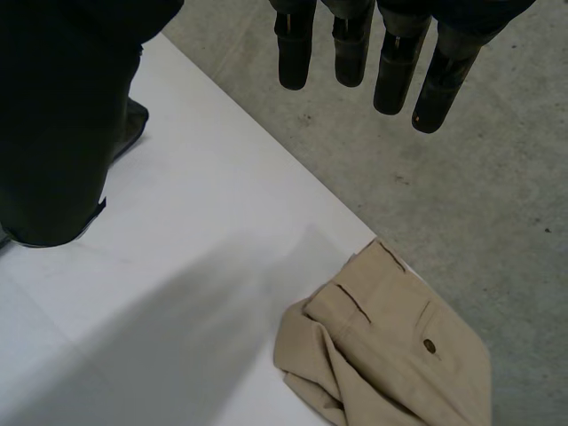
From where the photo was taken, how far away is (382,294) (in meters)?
0.378

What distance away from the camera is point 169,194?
14.15 inches

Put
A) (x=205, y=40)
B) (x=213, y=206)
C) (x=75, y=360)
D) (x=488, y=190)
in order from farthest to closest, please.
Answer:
(x=205, y=40), (x=488, y=190), (x=213, y=206), (x=75, y=360)

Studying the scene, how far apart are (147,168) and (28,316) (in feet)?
0.646

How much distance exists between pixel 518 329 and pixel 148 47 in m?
0.839

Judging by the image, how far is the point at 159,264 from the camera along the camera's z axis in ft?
0.945

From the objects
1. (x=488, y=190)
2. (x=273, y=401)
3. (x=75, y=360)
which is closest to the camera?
(x=75, y=360)

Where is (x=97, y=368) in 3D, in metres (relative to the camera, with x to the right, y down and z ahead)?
(-0.109, 0.094, 0.204)

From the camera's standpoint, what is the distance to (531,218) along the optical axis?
574 millimetres

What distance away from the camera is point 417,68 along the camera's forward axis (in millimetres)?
579

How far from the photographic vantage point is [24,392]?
0.176 m

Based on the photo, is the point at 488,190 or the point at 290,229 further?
the point at 488,190

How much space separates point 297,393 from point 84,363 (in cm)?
15.9

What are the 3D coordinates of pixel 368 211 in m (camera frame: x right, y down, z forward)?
(0.169, 0.003, 0.675)

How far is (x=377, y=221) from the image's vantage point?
673 mm

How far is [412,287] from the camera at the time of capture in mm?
424

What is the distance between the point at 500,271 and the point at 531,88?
0.306 metres

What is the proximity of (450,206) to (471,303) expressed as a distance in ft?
0.626

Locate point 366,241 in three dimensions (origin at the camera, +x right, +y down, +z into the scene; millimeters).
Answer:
(149, 56, 614)

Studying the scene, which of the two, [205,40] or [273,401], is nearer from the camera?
[273,401]

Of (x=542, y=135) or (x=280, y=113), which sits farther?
(x=280, y=113)

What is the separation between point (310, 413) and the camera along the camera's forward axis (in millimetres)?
276

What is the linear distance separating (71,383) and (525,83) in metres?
0.663
